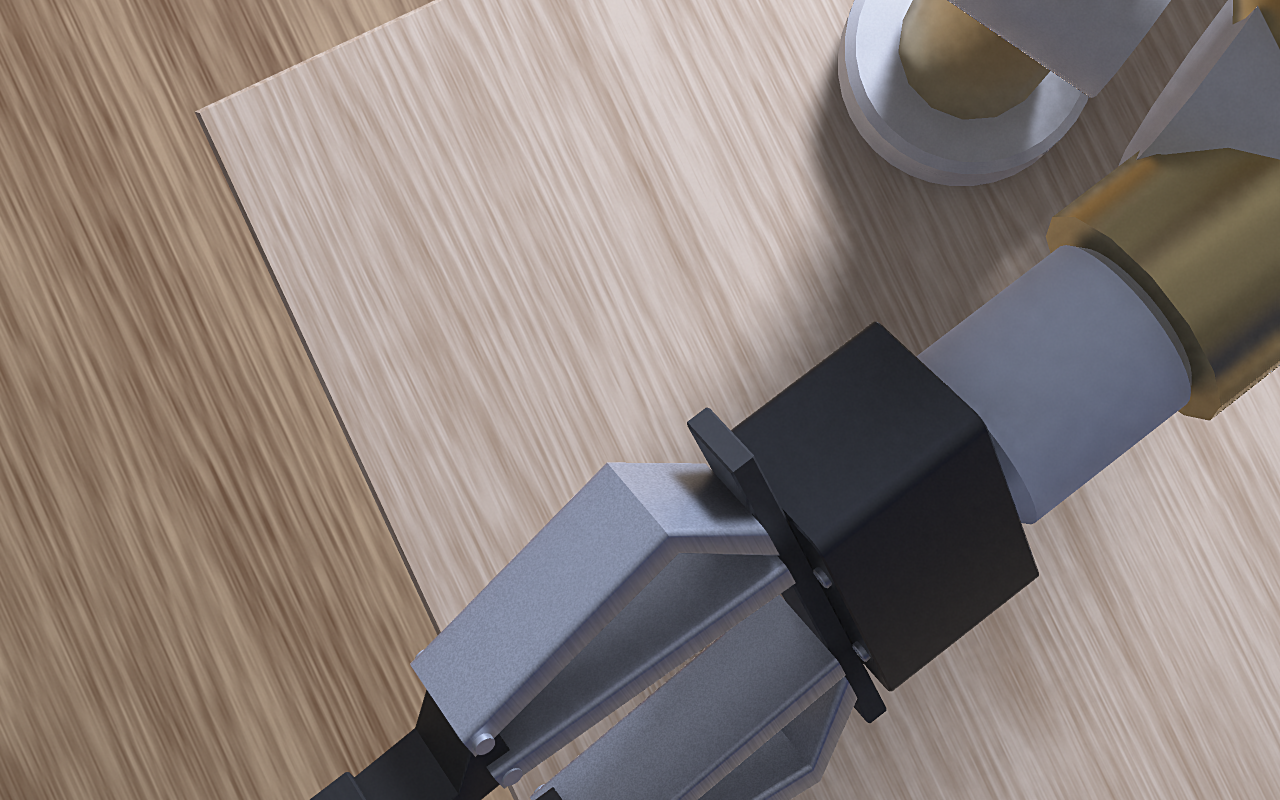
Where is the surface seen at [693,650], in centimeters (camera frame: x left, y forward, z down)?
(-1.1, 42.9, 5.3)

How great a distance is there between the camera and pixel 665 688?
0.48m

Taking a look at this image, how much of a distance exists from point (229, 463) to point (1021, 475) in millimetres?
1395

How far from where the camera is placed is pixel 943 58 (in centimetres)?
73.7

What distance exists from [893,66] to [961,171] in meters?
0.05

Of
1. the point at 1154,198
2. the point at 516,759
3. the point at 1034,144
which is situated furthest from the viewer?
the point at 1034,144

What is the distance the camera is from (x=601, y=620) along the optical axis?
0.41 meters

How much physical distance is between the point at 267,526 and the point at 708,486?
4.530ft

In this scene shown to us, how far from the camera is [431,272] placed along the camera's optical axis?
2.716 feet

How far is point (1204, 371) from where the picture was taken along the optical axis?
0.45 metres

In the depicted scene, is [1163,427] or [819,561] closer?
[819,561]

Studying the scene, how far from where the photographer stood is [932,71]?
29.93 inches

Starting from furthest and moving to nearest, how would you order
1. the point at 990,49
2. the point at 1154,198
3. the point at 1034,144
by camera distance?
1. the point at 1034,144
2. the point at 990,49
3. the point at 1154,198

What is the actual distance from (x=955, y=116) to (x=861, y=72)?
41 millimetres

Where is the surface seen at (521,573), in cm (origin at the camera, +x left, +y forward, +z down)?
(2.4, 41.7, 3.6)

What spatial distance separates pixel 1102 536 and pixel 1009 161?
15.7 cm

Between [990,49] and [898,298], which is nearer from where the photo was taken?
[990,49]

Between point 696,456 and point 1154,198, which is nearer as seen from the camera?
point 1154,198

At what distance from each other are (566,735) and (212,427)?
4.567 feet

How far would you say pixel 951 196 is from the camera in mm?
830

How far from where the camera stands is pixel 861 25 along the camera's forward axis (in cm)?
80.0

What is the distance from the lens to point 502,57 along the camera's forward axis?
834 millimetres

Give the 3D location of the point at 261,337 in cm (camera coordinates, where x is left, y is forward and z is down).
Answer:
(33.1, 177.3, -5.5)
